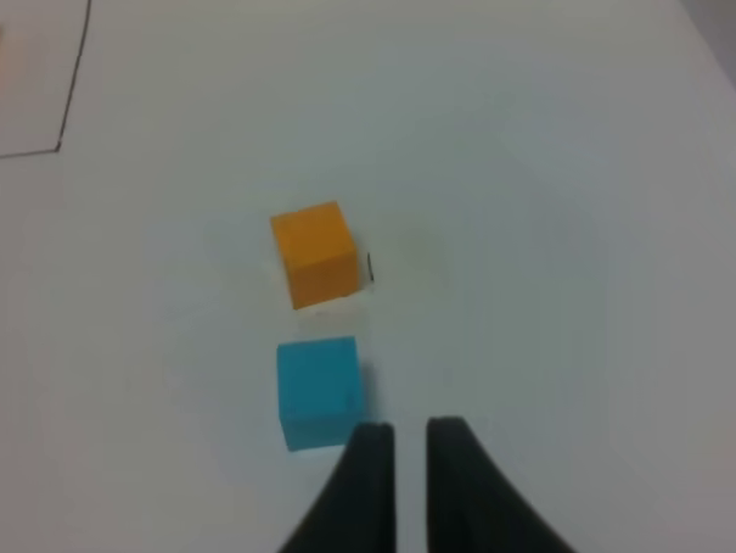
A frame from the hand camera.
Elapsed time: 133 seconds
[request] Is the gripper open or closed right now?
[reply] Slightly open
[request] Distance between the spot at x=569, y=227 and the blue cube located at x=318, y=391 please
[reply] 20.3 cm
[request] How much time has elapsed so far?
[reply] 133 seconds
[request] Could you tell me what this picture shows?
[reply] An orange cube and a blue cube sit on a pale surface, with the dark fingers of a gripper at the bottom edge.
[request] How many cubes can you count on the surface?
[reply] Two cubes
